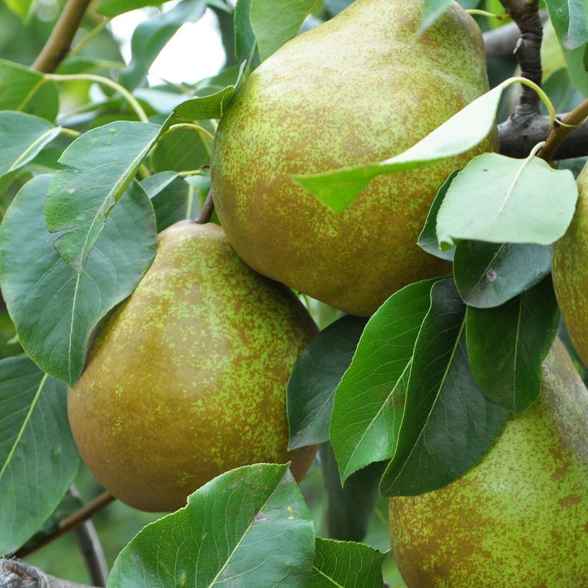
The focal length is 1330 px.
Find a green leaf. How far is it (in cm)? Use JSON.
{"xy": [440, 405], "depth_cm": 39.6}
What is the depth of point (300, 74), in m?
0.404
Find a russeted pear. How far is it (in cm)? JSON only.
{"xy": [190, 373], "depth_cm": 41.7}
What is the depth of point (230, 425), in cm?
41.9
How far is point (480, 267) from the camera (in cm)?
37.4
